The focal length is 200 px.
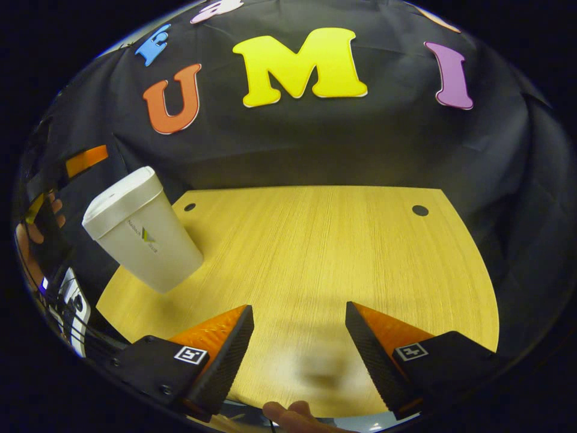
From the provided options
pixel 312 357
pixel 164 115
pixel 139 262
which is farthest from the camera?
pixel 164 115

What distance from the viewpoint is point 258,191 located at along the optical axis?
0.704 meters

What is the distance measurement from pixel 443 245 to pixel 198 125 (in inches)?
33.20

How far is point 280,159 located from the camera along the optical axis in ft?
1.981

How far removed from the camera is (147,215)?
12.04 inches

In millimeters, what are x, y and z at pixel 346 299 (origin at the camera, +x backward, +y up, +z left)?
(-323, -178, -109)

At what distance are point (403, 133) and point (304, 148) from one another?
0.309 meters

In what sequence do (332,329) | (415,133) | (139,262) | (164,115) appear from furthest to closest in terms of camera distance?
(164,115) → (415,133) → (139,262) → (332,329)

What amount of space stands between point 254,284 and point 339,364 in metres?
0.254

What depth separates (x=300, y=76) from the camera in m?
0.390

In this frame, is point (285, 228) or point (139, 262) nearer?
point (139, 262)

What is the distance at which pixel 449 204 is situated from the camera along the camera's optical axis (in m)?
0.472

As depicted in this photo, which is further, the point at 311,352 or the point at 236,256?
the point at 236,256

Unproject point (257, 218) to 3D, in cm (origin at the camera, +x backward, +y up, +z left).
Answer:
(-57.6, -0.5, 9.3)

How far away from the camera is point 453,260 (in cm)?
31.9

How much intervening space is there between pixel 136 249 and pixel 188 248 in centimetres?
13.5

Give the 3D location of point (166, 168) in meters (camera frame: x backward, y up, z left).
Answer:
(-0.708, 0.243, 0.541)

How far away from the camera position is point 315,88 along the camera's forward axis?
16.09 inches

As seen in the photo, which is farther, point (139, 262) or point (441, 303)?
point (139, 262)

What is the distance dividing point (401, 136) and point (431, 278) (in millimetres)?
440

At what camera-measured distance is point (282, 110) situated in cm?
47.8

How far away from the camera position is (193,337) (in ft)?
0.284

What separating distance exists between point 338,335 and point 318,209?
1.287 feet
